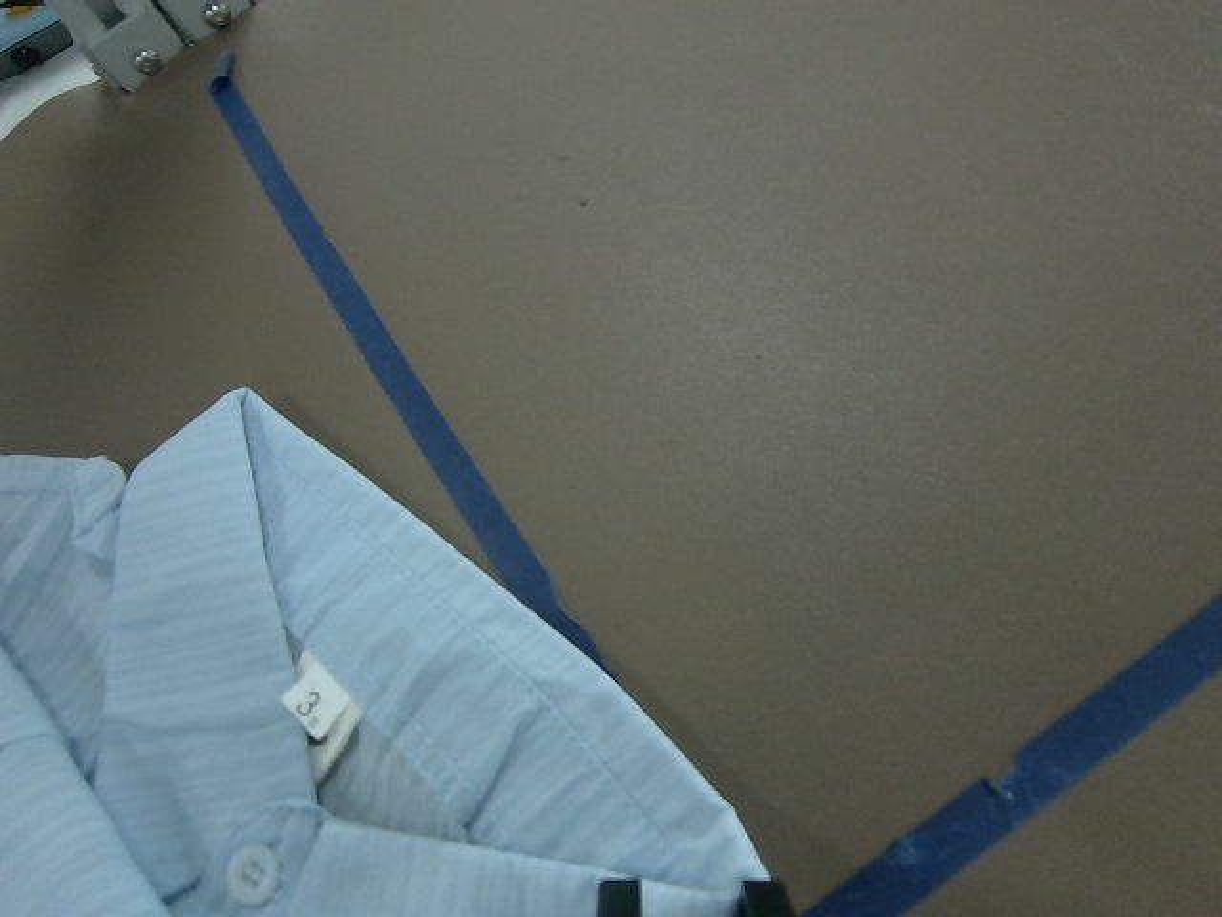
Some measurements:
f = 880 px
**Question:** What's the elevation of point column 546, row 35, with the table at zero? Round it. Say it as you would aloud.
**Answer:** Zero centimetres

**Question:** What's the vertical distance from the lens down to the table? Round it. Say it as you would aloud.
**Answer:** Nineteen centimetres

